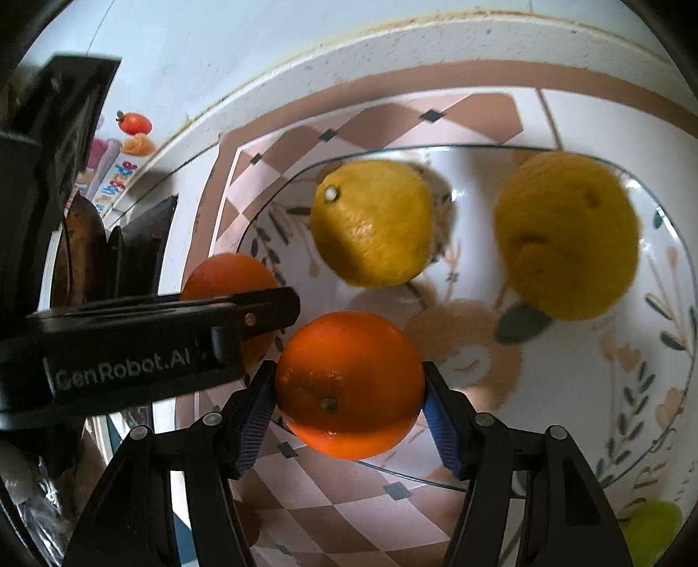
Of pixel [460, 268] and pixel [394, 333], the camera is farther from pixel [460, 268].
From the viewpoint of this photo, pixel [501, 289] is 4.4 inches away.
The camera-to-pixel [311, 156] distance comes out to 7.5 inches.
